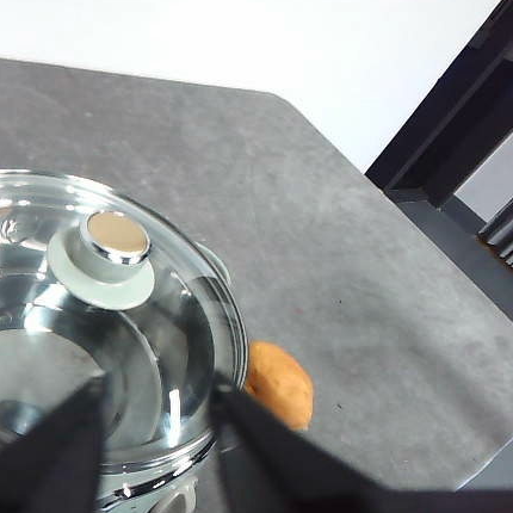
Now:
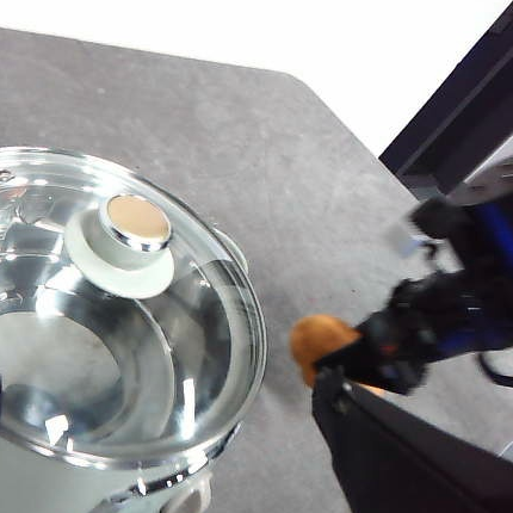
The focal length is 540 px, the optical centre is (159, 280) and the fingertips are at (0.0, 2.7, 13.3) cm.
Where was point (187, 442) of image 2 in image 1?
[173, 445]
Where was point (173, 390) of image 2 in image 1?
[160, 398]
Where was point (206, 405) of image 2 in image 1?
[191, 410]
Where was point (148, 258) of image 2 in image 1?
[128, 270]
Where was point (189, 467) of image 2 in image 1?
[174, 470]
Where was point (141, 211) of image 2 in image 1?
[120, 226]
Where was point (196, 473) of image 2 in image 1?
[180, 476]
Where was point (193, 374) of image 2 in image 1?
[178, 382]
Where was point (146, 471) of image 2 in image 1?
[131, 475]
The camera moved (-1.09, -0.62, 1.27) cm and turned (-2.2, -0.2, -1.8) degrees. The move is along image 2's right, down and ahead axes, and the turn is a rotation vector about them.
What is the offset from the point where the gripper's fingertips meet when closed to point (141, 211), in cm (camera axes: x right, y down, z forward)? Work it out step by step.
Match in image 1: (120, 226)
Lens distortion: small
Without the rotation = (120, 226) rotated by (2.2, 0.2, 1.8) degrees = (124, 204)
Parallax in x = 124 - 141 = -17 px
Pixels from centre = 124 - 159 = -35 px
Depth = (focal length × move right - pixels from centre × move ahead) / parallax = (540 × (-1.09) - (-35) × 1.27) / (-17) = (-588.6 - (-44.45)) / (-17) = -544.15 / (-17) = 32.0 cm
Right of the camera = (x - centre x) × depth / focal length = (141 - 159) × 32.0 / 540 = -1.1 cm
Down from the camera = (y - centre y) × depth / focal length = (211 - 280) × 32.0 / 540 = -4.1 cm
Offset = (right, down, depth) - fingertips = (-1.1, -4.1, 32.0) - (0.0, 2.7, 13.3) = (-1.1, -6.8, 18.7) cm
If I closed now, would that point be between the fingertips? no
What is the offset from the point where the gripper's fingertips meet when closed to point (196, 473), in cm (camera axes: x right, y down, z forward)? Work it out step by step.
Match in image 1: (180, 476)
Lens distortion: small
Without the rotation = (180, 476) rotated by (2.2, 0.2, 1.8) degrees = (176, 453)
Parallax in x = 176 - 196 = -20 px
Pixels from centre = 176 - 159 = 17 px
Depth = (focal length × move right - pixels from centre × move ahead) / parallax = (540 × (-1.09) - 17 × 1.27) / (-20) = (-588.6 - 21.59) / (-20) = -610.19 / (-20) = 30.5 cm
Right of the camera = (x - centre x) × depth / focal length = (196 - 159) × 30.5 / 540 = 2.1 cm
Down from the camera = (y - centre y) × depth / focal length = (473 - 280) × 30.5 / 540 = 10.9 cm
Offset = (right, down, depth) - fingertips = (2.1, 10.9, 30.5) - (0.0, 2.7, 13.3) = (2.1, 8.2, 17.2) cm
If I closed now, would that point be between the fingertips? no
